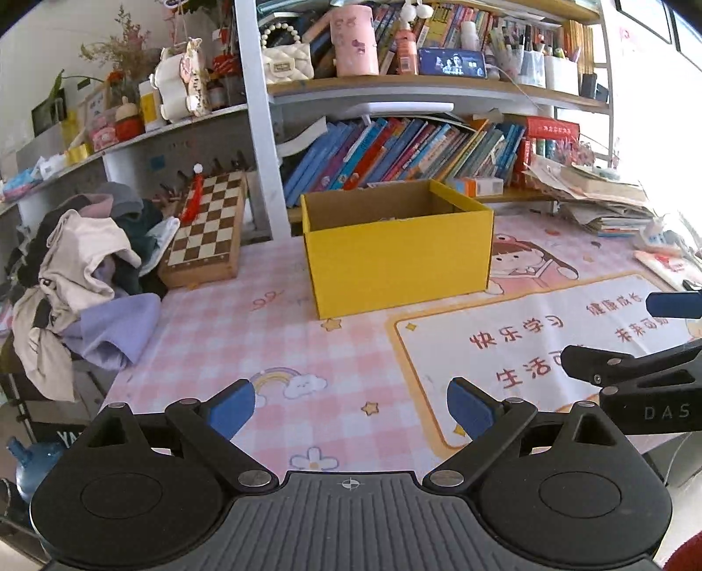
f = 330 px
### What distance separates the spot at (x=354, y=420) from the yellow cardboard box near (x=396, y=259)? (in cm) Digits only. It may not be in the frame, in which case answer "NOT_FOUND".
19.7

### Where in the image do you see the pink checked desk mat, and how far from the camera (in cm)? It may not be in the frame, in which case answer "NOT_FOUND".
(x=245, y=343), 39.3 cm

